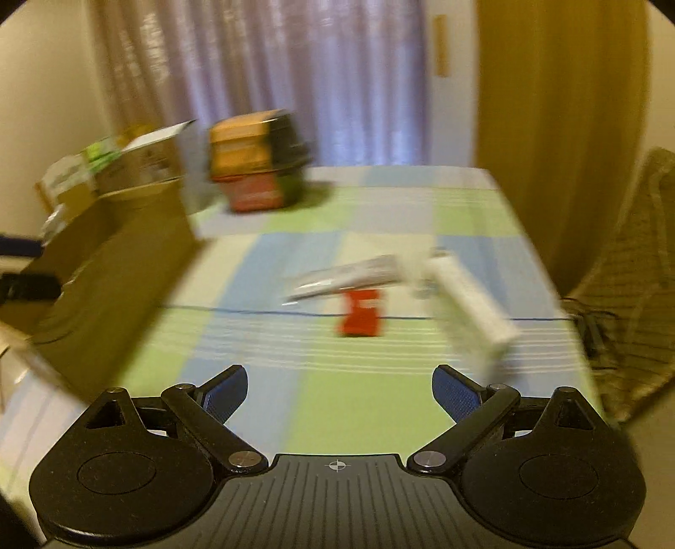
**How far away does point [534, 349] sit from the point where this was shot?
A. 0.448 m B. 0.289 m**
B

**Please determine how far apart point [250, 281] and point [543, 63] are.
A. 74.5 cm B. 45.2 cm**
A

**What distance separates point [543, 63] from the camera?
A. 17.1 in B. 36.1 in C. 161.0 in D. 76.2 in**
A

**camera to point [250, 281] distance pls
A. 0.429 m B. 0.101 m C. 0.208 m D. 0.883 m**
A

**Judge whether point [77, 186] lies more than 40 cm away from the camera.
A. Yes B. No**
A

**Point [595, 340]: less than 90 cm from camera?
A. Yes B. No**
A

